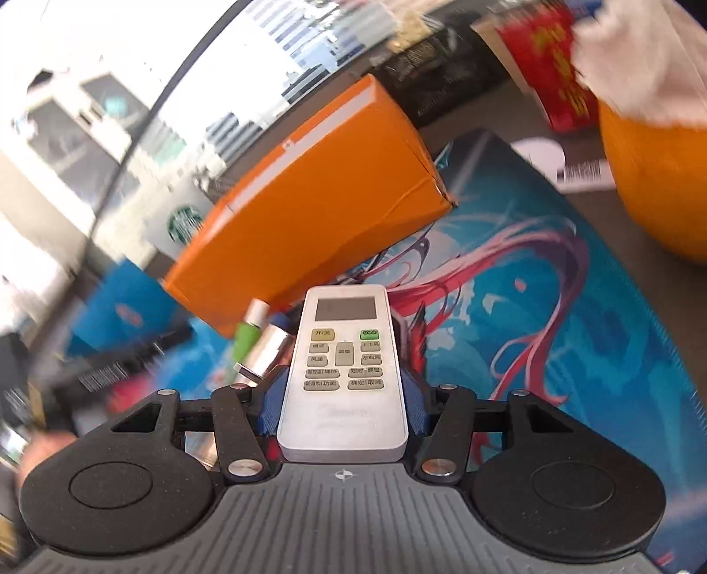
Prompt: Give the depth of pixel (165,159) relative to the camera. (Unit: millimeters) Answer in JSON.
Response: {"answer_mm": 1205}

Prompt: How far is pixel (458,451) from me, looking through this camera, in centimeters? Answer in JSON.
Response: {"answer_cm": 6.1}

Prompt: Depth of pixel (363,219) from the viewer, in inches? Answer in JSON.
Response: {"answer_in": 9.8}

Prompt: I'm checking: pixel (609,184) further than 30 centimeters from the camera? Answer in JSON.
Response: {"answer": false}

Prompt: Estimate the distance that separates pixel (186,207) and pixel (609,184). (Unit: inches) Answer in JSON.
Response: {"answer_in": 21.9}

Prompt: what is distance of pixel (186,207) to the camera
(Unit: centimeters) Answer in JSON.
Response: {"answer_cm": 49.9}

